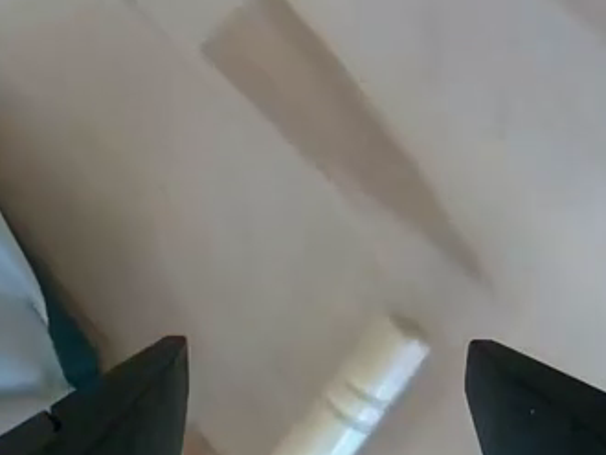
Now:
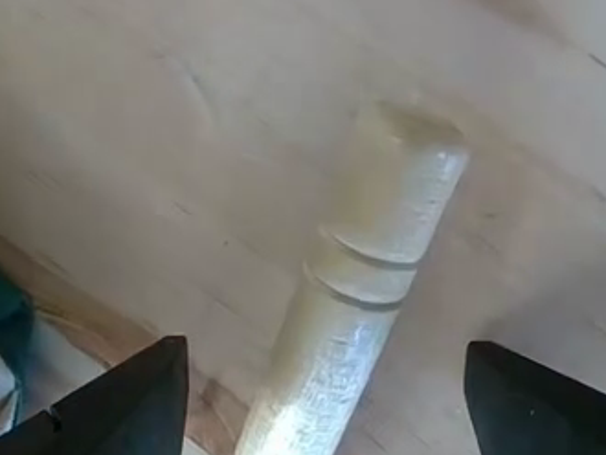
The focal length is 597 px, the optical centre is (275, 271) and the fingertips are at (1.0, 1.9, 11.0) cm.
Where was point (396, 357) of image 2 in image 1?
out of view
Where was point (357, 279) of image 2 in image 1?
[348, 403]
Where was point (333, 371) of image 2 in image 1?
out of view
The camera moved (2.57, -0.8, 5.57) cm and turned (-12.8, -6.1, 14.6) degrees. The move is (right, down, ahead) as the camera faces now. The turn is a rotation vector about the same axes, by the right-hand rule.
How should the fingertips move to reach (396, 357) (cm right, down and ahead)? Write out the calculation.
In image 1: out of view, so can't triangulate
Depth ≈ 11.5 cm
Right of the camera = (x − centre x) × depth ÷ focal length = (396 − 275) × 11.5 ÷ 597 = 2.3 cm
Down from the camera = (y − centre y) × depth ÷ focal length = (357 − 271) × 11.5 ÷ 597 = 1.7 cm
Offset = (right, down, depth) − fingertips = (2.3, 1.7, 11.5) − (1.0, 1.9, 11.0) = (1.3, -0.2, 0.5) cm
Between the fingers? maybe
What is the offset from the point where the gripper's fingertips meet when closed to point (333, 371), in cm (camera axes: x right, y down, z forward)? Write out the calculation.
In image 1: out of view, so can't triangulate
Depth ≈ 9.8 cm
Right of the camera = (x − centre x) × depth ÷ focal length = (333 − 275) × 9.8 ÷ 597 = 1.0 cm
Down from the camera = (y − centre y) × depth ÷ focal length = (371 − 271) × 9.8 ÷ 597 = 1.6 cm
Offset = (right, down, depth) − fingertips = (1.0, 1.6, 9.8) − (1.0, 1.9, 11.0) = (0.0, -0.3, -1.2) cm
Between the fingers? yes
